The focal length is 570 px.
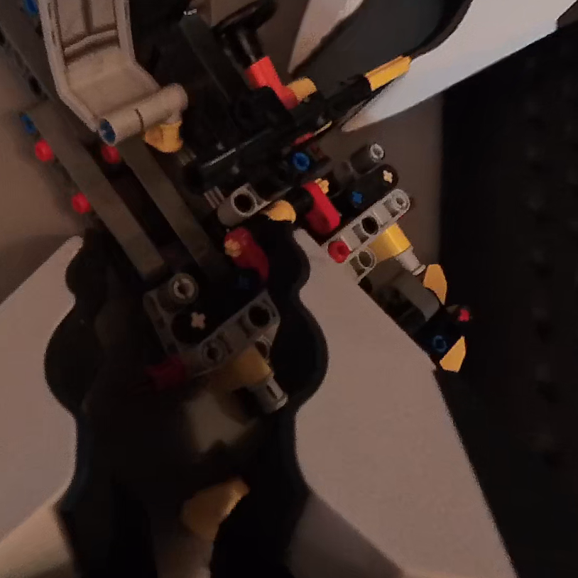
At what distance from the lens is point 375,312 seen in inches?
4.35

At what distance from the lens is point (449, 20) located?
0.183 metres

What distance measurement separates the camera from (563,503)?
79mm

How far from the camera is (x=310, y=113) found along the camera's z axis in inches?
5.72

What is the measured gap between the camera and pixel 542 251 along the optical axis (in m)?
0.221

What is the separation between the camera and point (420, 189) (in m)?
0.226

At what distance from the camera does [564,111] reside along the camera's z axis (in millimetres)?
257

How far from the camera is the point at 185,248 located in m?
0.139

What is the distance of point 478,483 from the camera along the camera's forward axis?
8.0 cm
